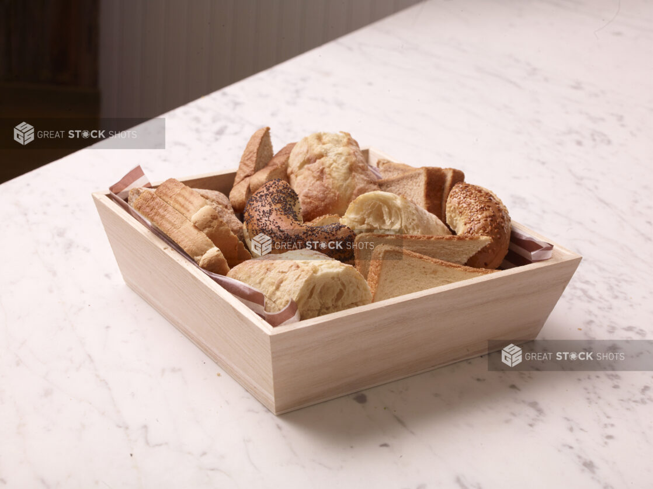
(1) Please estimate how far the poppy seed bagel at (289, 224) lies from the wooden tray side panel at (413, 335). Use centimeters. A rough figure will do. Number only.
Solution: 13
